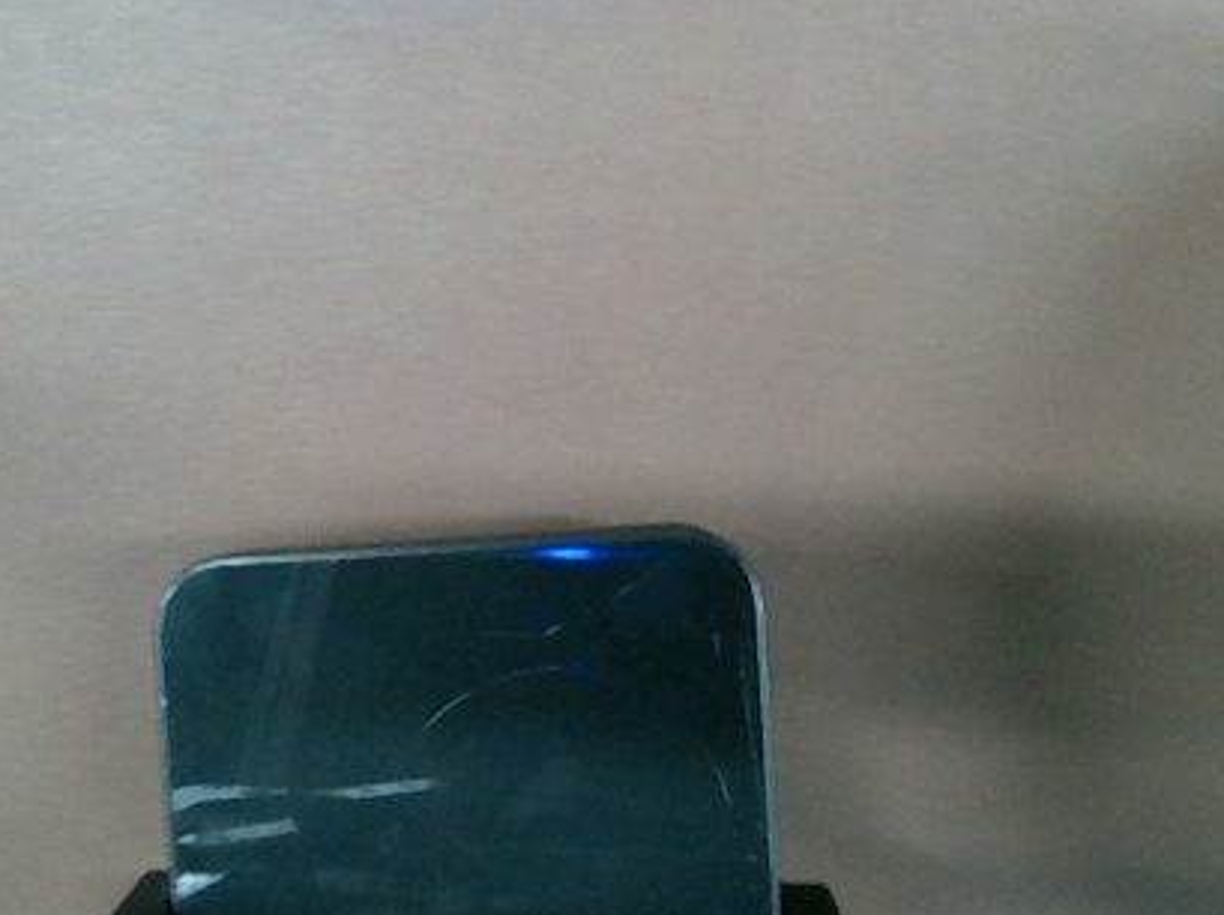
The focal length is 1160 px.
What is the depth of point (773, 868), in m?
0.139
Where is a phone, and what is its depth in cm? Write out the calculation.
Position in the image: (468, 769)
Opposite edges: (176, 899), (774, 866)
Apparent span = √((774 - 176)² + (899 - 866)²) = 599 px
Physical span ≈ 7.2 cm
Distance from the camera = focal length · physical span / apparent span = 1160 · 7.2 / 599 = 13.9 cm
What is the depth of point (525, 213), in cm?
16.1
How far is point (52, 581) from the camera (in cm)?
16.5
